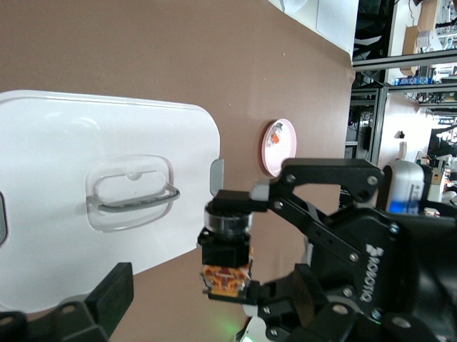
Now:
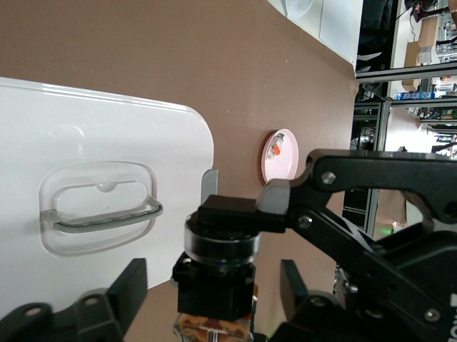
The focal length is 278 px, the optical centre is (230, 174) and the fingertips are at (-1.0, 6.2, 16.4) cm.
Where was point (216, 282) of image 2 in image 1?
[225, 244]
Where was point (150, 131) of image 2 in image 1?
[167, 129]
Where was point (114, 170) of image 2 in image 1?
[139, 162]
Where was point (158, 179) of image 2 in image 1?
[174, 169]
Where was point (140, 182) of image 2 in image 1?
[160, 171]
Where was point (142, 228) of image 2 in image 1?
[163, 209]
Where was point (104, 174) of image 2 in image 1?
[132, 165]
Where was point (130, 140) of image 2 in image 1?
[151, 137]
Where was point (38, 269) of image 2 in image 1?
[86, 242]
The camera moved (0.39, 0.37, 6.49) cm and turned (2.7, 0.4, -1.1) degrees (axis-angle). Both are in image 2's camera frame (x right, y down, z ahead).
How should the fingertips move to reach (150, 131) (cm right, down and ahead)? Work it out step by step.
Match in image 1: (167, 129)
Lens distortion: small
Corrected for the turn = (167, 129) rotated by (-2.7, -0.4, 1.1) degrees = (166, 141)
Shift in x = 166 - 150 = 16 px
Pixels from centre = 166 - 230 = -64 px
Depth = (focal length * move right - pixels from centre * move ahead) / shift = (278 * 0.39 - (-64) * 6.49) / 16 = (108.42 - (-415.36)) / 16 = 523.78 / 16 = 32.7 cm
Right of the camera = (x - centre x) * depth / focal length = (150 - 230) * 32.7 / 278 = -9.4 cm
Down from the camera = (y - centre y) * depth / focal length = (131 - 174) * 32.7 / 278 = -5.1 cm
Offset = (right, down, depth) - fingertips = (-9.4, -5.1, 32.7) - (-1.0, 6.2, 16.4) = (-8.4, -11.3, 16.3) cm
Between the fingers? no
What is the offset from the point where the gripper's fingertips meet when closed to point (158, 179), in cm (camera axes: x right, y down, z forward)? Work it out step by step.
Match in image 1: (174, 169)
Lens distortion: small
Corrected for the turn = (174, 169) rotated by (-2.7, -0.4, 1.1) degrees = (172, 181)
Shift in x = 172 - 158 = 14 px
Pixels from centre = 172 - 230 = -58 px
Depth = (focal length * move right - pixels from centre * move ahead) / shift = (278 * 0.39 - (-58) * 6.49) / 14 = (108.42 - (-376.42)) / 14 = 484.84 / 14 = 34.6 cm
Right of the camera: about -9.1 cm
Down from the camera: about 0.7 cm
Offset = (right, down, depth) - fingertips = (-9.1, 0.7, 34.6) - (-1.0, 6.2, 16.4) = (-8.1, -5.5, 18.2) cm
Between the fingers? no
